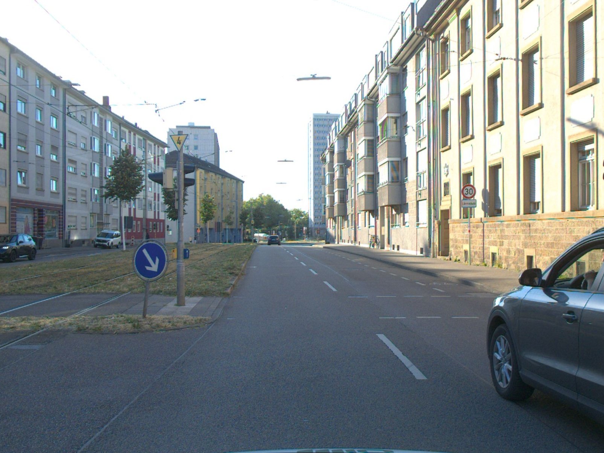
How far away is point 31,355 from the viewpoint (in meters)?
7.62

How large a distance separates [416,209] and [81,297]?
24404 mm

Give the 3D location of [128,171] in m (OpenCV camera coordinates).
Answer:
(-12.93, -3.93, 45.80)

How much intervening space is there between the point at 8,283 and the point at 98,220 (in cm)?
5552

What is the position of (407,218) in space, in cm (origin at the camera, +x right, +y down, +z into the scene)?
(664, -52, 3822)

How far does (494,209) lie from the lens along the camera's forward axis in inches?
954

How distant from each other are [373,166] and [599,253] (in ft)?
148

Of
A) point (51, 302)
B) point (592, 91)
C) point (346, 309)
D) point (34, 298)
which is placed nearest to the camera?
point (346, 309)

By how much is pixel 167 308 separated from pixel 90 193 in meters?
60.3

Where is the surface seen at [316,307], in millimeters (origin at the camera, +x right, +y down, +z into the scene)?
(316, 1632, 12866)

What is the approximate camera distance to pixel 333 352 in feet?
26.1

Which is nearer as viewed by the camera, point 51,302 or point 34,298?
point 51,302

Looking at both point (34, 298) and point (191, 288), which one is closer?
point (34, 298)

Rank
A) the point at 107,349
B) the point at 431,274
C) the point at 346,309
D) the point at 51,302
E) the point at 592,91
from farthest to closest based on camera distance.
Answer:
the point at 431,274
the point at 592,91
the point at 51,302
the point at 346,309
the point at 107,349

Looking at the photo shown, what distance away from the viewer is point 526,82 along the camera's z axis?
21.0m

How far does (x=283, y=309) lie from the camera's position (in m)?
12.5

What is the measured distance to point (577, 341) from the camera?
14.4 feet

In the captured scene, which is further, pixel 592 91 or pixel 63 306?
pixel 592 91

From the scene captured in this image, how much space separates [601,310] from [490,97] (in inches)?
848

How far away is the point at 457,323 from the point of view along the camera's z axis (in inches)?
415

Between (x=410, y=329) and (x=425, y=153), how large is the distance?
25140 millimetres

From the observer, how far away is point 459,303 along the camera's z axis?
44.3ft

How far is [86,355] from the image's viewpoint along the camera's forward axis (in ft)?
25.0
